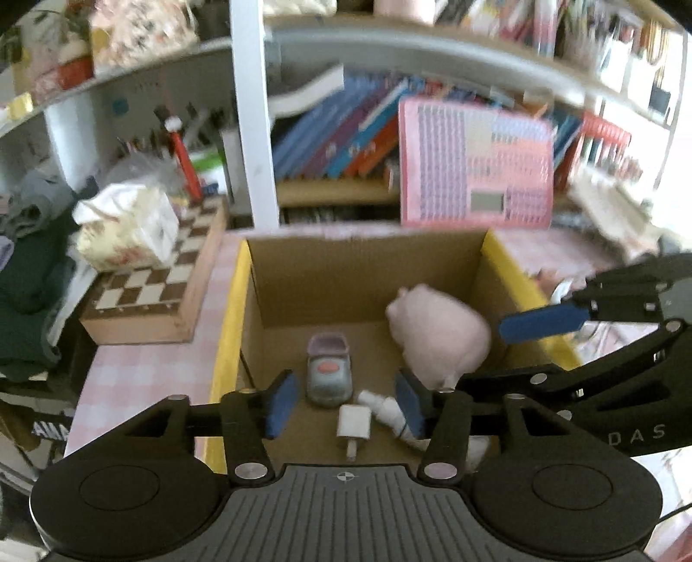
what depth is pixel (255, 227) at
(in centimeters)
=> 50.1 centimeters
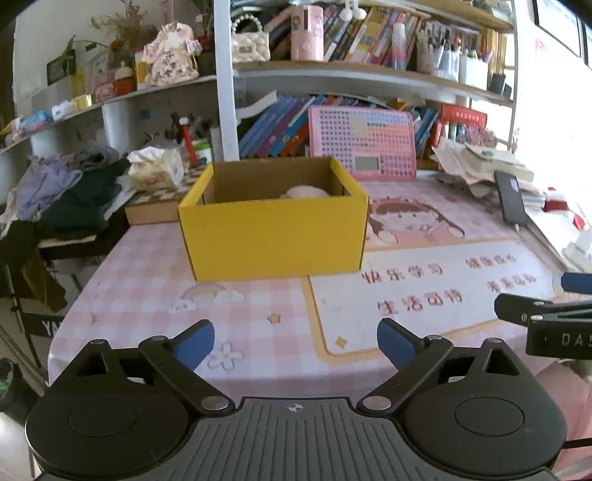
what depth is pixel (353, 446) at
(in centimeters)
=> 4.5 centimeters
